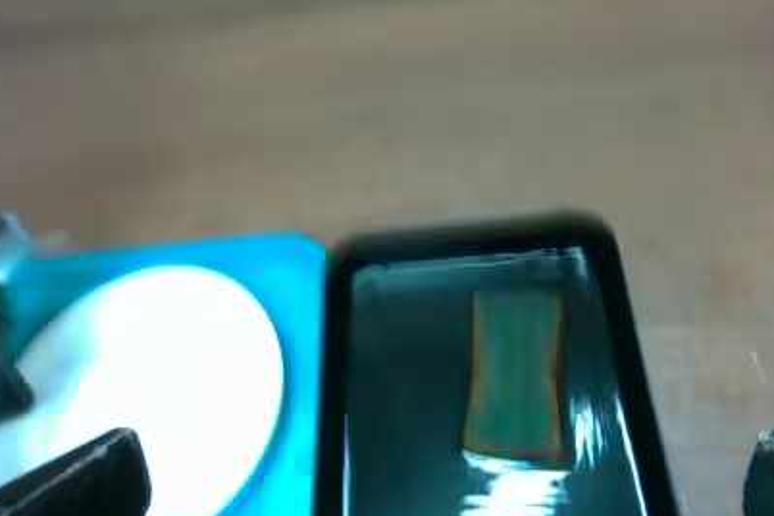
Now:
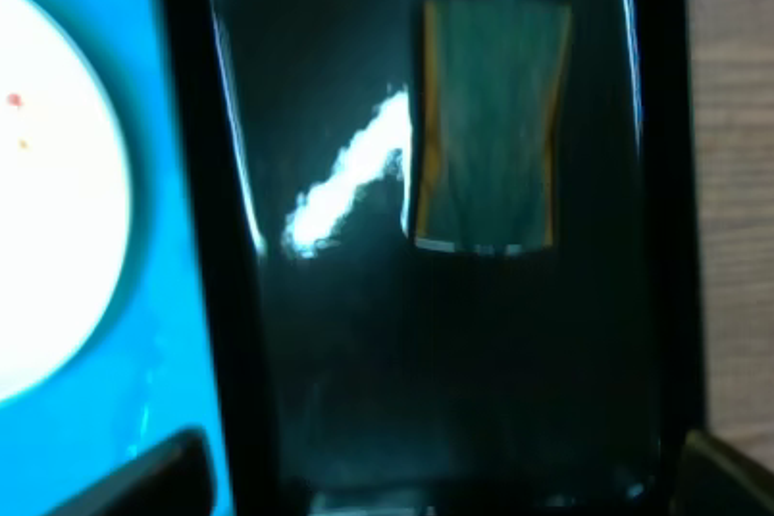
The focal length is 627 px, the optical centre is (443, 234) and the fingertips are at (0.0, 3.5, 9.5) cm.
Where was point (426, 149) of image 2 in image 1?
[472, 382]
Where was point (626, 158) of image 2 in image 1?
[609, 392]
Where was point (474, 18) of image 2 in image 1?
[502, 300]
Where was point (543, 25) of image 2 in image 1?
[544, 303]
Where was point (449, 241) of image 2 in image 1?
[485, 445]
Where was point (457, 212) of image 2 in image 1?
[490, 417]
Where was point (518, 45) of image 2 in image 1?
[527, 309]
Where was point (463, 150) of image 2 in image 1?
[495, 379]
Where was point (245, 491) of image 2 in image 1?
out of view
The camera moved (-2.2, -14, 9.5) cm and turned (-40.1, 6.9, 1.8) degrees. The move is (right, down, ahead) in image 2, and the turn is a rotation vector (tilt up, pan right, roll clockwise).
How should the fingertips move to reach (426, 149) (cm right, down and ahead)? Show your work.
In image 1: (472, 382)
Lens distortion: small
Without the rotation = (472, 382) rotated by (40.1, -6.9, -1.8) degrees = (390, -83)
Shift in y = -83 - 149 = -232 px
Pixels from centre = -83 - 234 = -317 px
Depth = (focal length * move down - pixels from centre * move ahead) / shift = (627 * (-14) - (-317) * 9.5) / (-232) = (-8778 - (-3011.5)) / (-232) = -5766.5 / (-232) = 24.9 cm
Right of the camera = (x - centre x) * depth / focal length = (426 - 443) * 24.9 / 627 = -0.7 cm
Down from the camera = (y - centre y) * depth / focal length = (149 - 234) * 24.9 / 627 = -3.4 cm
From the fingertips = (right, down, depth) - fingertips = (-0.7, -3.4, 24.9) - (0.0, 3.5, 9.5) = (-0.7, -6.9, 15.4) cm
Between the fingers? no
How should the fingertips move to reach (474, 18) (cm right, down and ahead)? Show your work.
In image 1: (502, 300)
Lens distortion: small
Without the rotation = (502, 300) rotated by (40.1, -6.9, -1.8) degrees = (421, -191)
Shift in y = -191 - 18 = -209 px
Pixels from centre = -191 - 234 = -425 px
Depth = (focal length * move down - pixels from centre * move ahead) / shift = (627 * (-14) - (-425) * 9.5) / (-209) = (-8778 - (-4037.5)) / (-209) = -4740.5 / (-209) = 22.7 cm
Right of the camera = (x - centre x) * depth / focal length = (474 - 443) * 22.7 / 627 = 1.1 cm
Down from the camera = (y - centre y) * depth / focal length = (18 - 234) * 22.7 / 627 = -7.8 cm
From the fingertips = (right, down, depth) - fingertips = (1.1, -7.8, 22.7) - (0.0, 3.5, 9.5) = (1.1, -11.3, 13.2) cm
Between the fingers? no
